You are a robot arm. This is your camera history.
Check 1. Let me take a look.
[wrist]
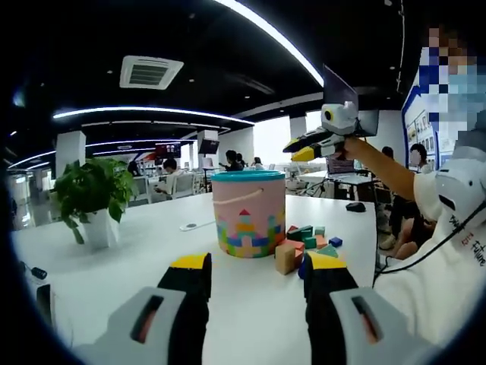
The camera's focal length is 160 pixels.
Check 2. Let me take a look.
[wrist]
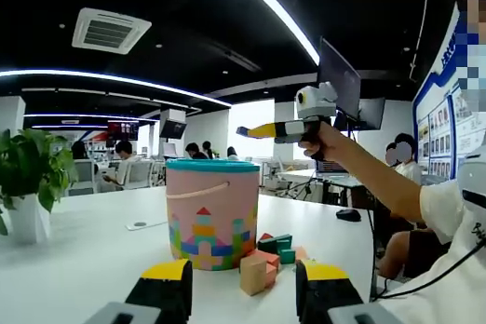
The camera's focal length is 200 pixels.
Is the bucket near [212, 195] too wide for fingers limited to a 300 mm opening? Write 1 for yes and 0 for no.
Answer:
0
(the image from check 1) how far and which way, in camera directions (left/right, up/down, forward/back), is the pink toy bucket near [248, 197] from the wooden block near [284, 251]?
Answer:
70 mm left, 100 mm up and 57 mm forward
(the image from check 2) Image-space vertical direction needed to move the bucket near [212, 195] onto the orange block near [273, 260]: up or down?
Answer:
Down
